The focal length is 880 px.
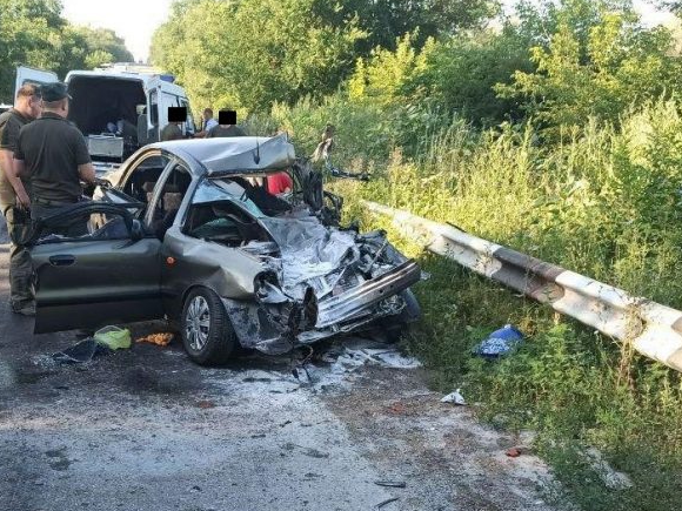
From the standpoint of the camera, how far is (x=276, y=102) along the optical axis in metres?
30.6

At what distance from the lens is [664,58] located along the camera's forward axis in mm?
13818

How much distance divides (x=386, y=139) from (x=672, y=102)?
7.19 meters

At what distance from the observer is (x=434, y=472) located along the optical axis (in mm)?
4551

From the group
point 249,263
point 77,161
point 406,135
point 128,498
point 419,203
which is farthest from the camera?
point 406,135

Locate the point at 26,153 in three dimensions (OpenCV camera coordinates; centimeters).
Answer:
(-262, -85, 722)

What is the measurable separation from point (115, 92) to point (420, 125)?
6.38 meters

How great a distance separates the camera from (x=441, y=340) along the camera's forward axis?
680 cm

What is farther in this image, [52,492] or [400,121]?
[400,121]

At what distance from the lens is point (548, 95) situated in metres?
14.1

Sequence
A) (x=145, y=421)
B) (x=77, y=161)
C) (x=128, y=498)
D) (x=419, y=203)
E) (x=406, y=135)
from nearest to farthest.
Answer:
(x=128, y=498)
(x=145, y=421)
(x=77, y=161)
(x=419, y=203)
(x=406, y=135)

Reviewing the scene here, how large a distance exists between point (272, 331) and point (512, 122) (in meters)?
9.70

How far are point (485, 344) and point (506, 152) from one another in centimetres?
504

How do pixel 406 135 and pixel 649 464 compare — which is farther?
pixel 406 135

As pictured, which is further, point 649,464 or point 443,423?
point 443,423

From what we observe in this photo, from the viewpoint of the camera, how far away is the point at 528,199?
940cm

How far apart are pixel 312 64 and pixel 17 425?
26.3 m

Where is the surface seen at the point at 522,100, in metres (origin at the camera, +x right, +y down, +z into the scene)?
(3.14, -2.69, 15.28)

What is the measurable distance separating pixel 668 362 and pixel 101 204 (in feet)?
13.9

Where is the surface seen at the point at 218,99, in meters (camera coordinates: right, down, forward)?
(-4.85, -6.17, 34.44)

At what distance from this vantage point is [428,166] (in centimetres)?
1236

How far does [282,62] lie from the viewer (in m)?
30.9

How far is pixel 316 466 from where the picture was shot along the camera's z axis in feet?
14.9
